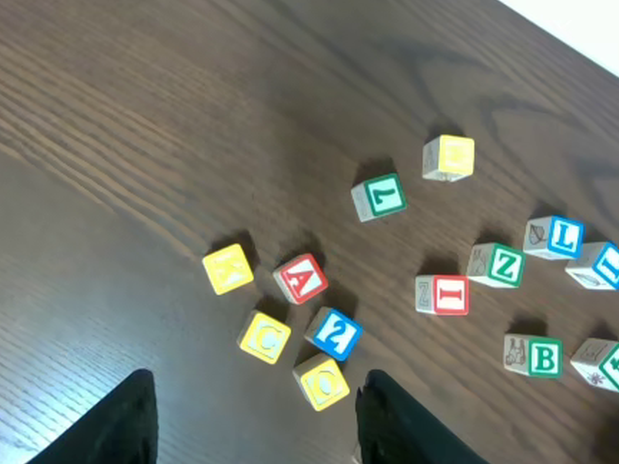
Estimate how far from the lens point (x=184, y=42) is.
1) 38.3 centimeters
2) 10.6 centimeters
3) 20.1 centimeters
1) 38.3 centimeters
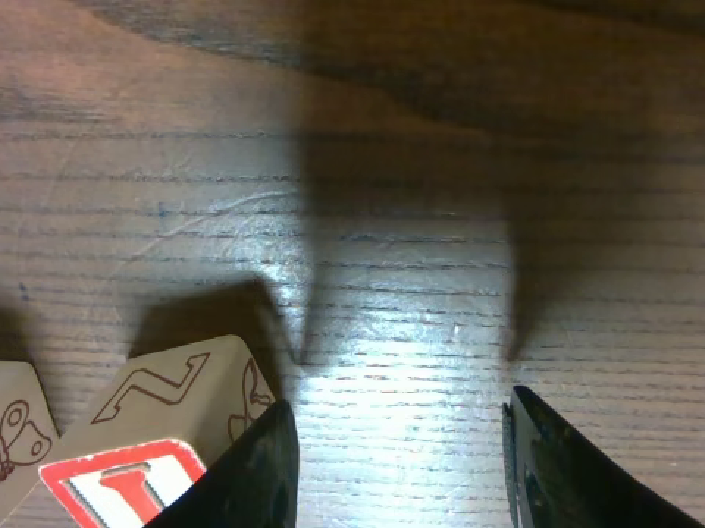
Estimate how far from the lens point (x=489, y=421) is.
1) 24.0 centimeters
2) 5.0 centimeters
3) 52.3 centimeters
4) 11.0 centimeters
4) 11.0 centimeters
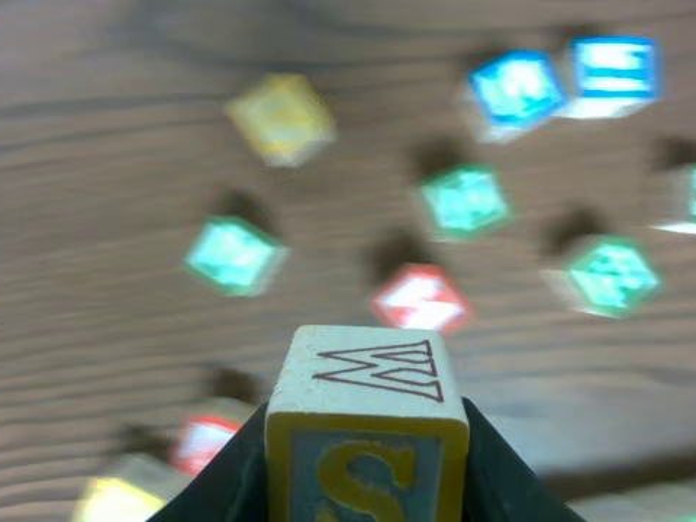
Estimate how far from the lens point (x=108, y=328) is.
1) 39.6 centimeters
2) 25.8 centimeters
2) 25.8 centimeters
